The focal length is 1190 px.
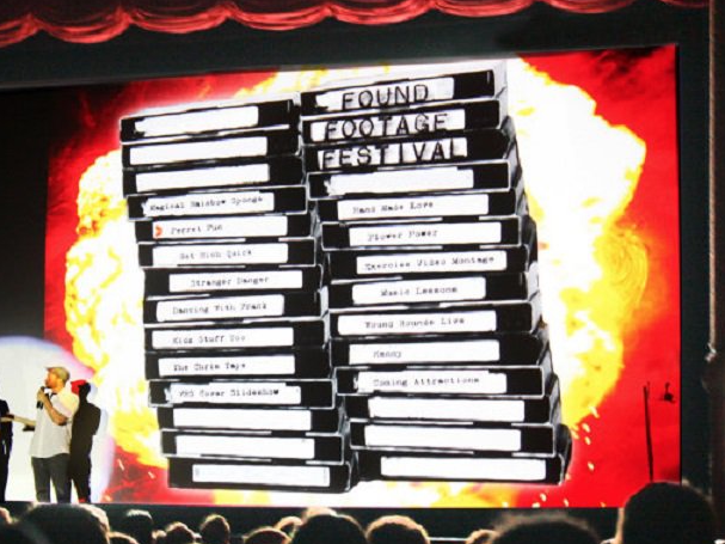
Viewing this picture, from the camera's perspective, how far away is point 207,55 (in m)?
6.61

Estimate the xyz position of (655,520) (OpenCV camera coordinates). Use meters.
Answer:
(0.47, 0.40, 1.87)

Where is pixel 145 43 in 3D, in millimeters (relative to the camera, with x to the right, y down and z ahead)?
(-1201, -1262, 6687)

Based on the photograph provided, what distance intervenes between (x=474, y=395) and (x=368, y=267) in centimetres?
86

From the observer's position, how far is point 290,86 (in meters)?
6.46

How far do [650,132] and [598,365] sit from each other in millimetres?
1192

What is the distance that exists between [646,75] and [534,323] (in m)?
1.38

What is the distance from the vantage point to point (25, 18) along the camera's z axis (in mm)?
6629

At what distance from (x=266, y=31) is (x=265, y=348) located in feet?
5.69

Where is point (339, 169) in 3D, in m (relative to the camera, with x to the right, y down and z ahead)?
(-0.12, -0.53, 6.19)

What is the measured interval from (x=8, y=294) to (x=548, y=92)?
3130mm

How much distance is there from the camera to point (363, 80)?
6286 mm

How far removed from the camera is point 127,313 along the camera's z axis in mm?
6517

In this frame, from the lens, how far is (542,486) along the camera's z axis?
19.0 feet

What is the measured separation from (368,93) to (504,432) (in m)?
1.88

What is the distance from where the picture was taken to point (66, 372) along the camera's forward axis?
648 cm

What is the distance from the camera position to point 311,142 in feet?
20.6

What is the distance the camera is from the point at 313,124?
20.6ft
